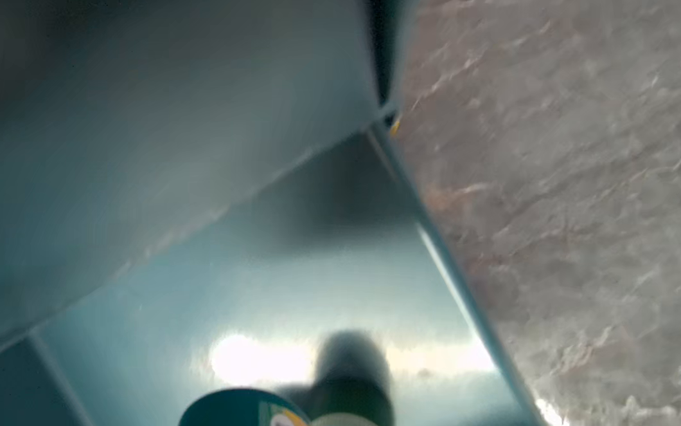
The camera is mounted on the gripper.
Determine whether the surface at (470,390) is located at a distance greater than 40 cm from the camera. no
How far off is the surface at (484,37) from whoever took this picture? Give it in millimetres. The camera is 222 mm from the surface at (484,37).
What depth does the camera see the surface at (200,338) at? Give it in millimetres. Around 171 mm.
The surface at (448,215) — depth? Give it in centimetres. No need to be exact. Around 23 cm.
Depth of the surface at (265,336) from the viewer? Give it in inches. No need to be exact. 7 in.
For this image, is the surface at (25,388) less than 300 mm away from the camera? yes
